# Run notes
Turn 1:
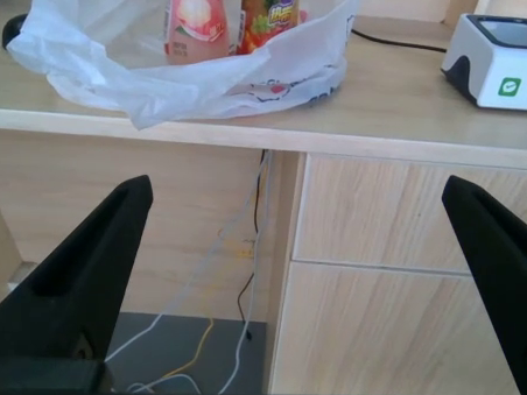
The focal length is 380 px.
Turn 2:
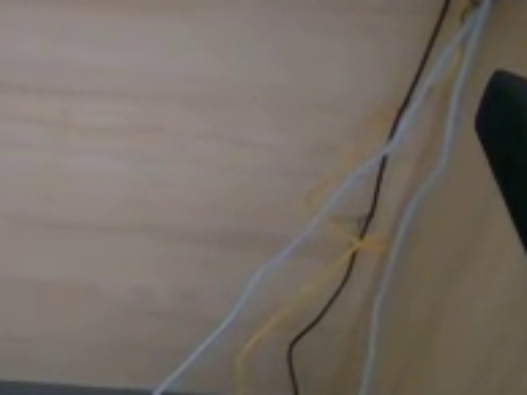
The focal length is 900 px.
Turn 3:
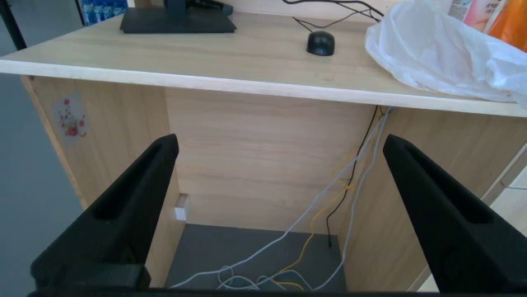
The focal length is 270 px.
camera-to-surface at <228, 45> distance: 51.0 centimeters
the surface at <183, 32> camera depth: 55.7 centimeters
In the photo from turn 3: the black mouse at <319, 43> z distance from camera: 49.9 centimeters
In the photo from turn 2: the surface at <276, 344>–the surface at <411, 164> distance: 36.5 centimeters
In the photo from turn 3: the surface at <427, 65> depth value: 38.5 centimeters
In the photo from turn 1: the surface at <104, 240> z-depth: 9.6 centimeters
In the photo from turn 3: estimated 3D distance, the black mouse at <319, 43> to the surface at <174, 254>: 112.2 centimeters
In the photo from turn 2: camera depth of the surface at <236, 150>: 107.8 centimeters
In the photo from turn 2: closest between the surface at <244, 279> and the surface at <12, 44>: the surface at <12, 44>
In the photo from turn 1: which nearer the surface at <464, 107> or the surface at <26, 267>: the surface at <464, 107>
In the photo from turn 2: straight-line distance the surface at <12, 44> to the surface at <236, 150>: 29.8 centimeters
